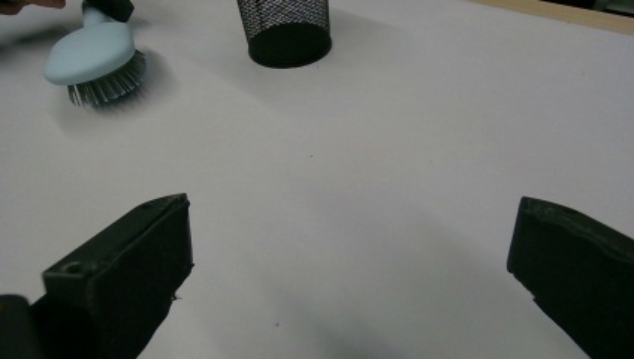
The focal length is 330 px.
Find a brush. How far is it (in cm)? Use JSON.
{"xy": [96, 63], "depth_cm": 26.5}
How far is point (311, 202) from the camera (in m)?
0.20
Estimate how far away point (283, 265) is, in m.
0.17
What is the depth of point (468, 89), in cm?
25.3
